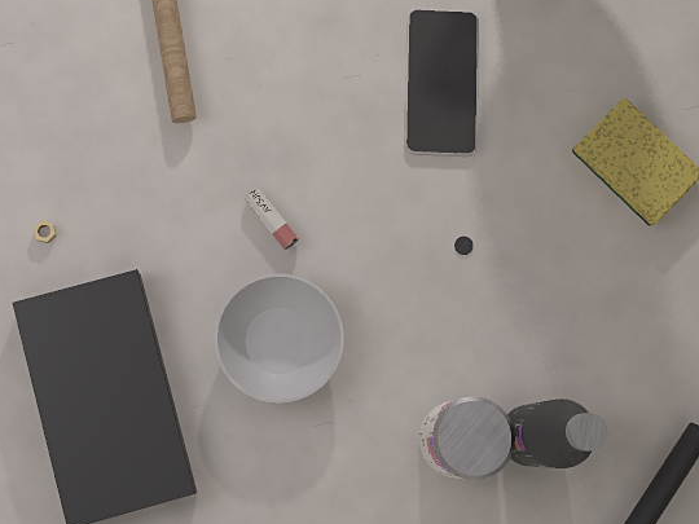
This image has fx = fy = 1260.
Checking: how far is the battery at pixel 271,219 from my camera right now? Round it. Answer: 1.2 meters
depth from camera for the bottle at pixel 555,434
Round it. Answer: 1.1 meters
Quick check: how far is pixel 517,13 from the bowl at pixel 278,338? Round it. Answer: 0.4 meters
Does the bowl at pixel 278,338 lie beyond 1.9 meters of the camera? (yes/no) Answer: No
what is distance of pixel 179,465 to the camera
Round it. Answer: 1.2 meters
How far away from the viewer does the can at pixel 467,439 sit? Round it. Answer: 1.1 meters
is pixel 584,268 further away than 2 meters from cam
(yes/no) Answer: No
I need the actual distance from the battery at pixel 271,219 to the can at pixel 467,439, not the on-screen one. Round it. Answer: 0.3 meters
